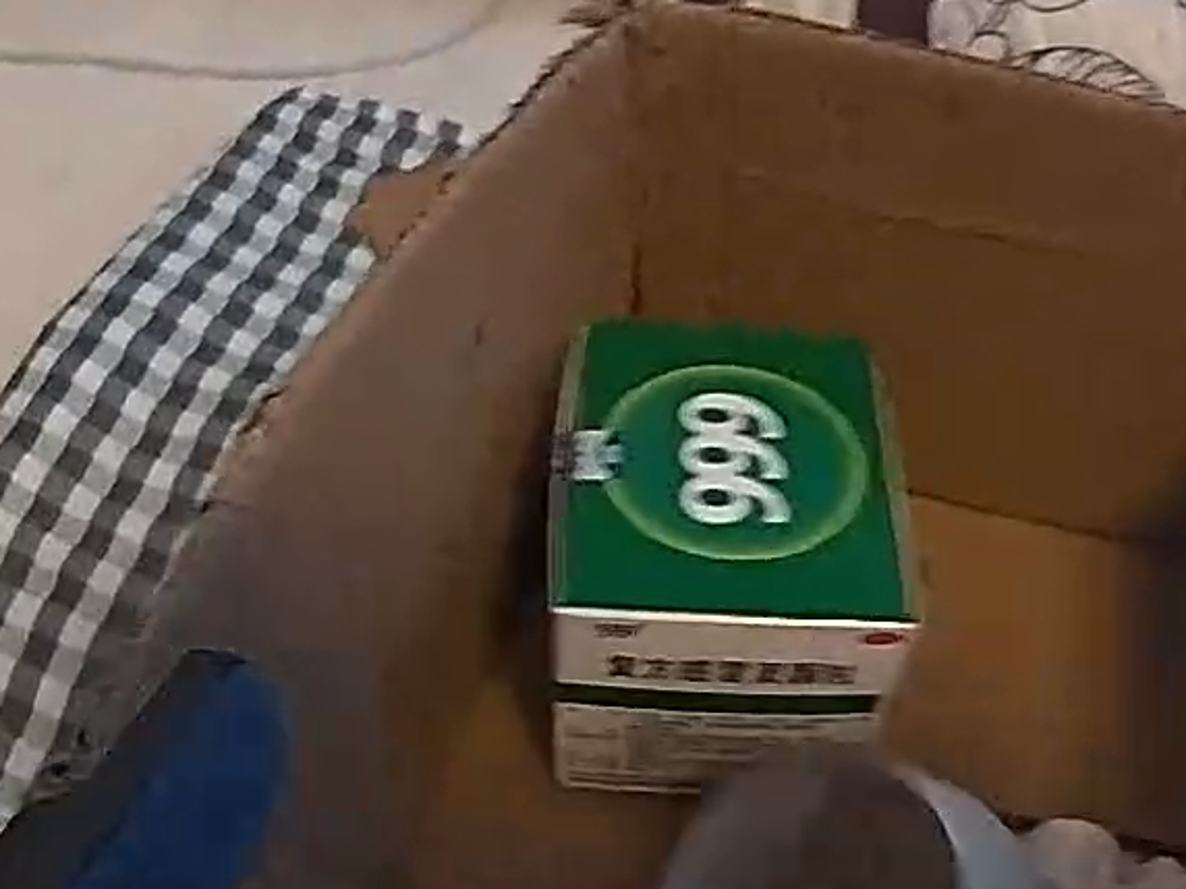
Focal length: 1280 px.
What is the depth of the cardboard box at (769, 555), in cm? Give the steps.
Actual size ≈ 7.8 cm
Opposite edges: (548, 555), (911, 555)
Apparent size = 911 − 548 = 363 px
Distance = focal length × actual size ÷ apparent size = 1280 × 7.8 ÷ 363 = 27.5 cm
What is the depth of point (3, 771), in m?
0.270
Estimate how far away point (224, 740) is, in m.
0.098
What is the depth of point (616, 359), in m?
0.308
